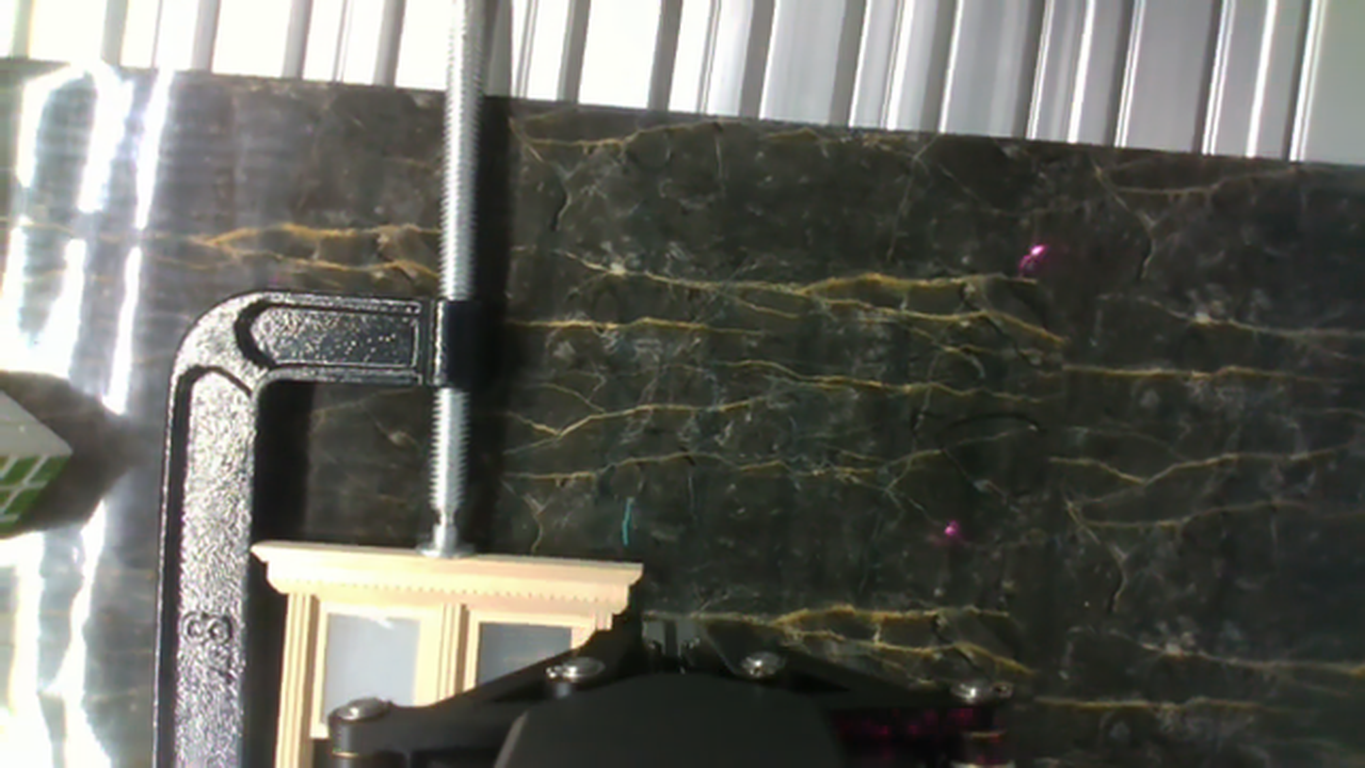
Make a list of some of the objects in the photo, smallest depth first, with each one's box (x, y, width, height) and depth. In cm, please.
- green and white box: [0, 393, 70, 142]; 39.8 cm
- black metal c-clamp: [154, 292, 330, 474]; 41.1 cm
- cream miniature wooden cabinet: [254, 542, 388, 224]; 42.1 cm

